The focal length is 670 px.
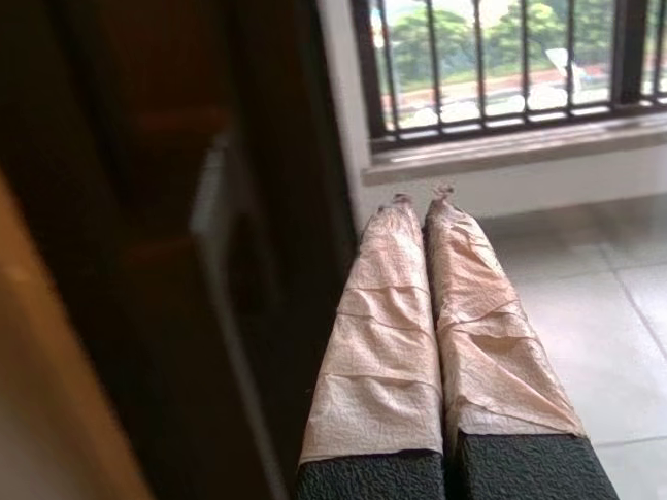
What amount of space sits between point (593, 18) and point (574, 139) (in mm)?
343

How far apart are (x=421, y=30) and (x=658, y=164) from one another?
81.4 cm

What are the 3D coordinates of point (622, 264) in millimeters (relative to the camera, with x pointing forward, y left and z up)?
(1835, -820, -43)

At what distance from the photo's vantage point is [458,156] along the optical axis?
6.360ft

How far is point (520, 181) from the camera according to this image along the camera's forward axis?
1.97 meters

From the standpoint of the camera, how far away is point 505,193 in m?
1.99

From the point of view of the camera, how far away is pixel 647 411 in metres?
1.42

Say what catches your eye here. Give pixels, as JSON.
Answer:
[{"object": "dark bar handle", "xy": [220, 220]}]

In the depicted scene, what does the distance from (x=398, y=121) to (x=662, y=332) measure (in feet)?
3.09

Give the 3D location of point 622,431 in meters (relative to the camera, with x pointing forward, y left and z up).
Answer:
(1.388, -0.624, -0.391)

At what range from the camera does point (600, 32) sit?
73.88 inches

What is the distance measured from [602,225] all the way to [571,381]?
0.67 m

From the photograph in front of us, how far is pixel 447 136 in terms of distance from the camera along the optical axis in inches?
79.21

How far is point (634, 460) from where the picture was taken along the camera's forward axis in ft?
4.33

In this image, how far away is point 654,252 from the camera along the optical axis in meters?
1.85
